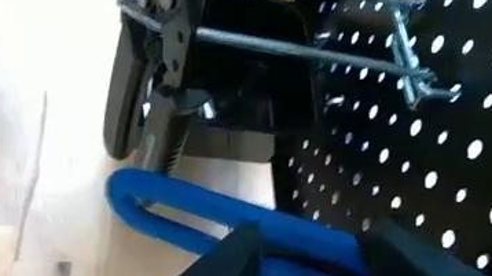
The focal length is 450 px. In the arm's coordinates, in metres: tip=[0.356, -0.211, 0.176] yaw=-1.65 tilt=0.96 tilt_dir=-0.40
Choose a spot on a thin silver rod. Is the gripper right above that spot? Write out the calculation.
Thin silver rod: pixel (390, 2)
Where the gripper would land: (311, 243)
Gap right in the image ≈ 0.053 m
Gap up in the image ≈ 0.128 m
Image right, in the arm's axes = (cos(yaw), sin(yaw)) = (cos(-1.65), sin(-1.65)) = (-0.079, -0.997)
Image up, in the arm's axes = (-sin(yaw), cos(yaw)) = (0.997, -0.079)
Move = gap right × image right + gap up × image up = 0.053 × (-0.079, -0.997) + 0.128 × (0.997, -0.079) = (0.123, -0.063) m
Goal = tip + move = (0.356, -0.211) + (0.123, -0.063) = (0.479, -0.274) m
Distance to move = √(0.123² + (-0.063)²) = 0.138 m
Lined up (within 0.02 m)? 0.138 ≥ 0.02, so no
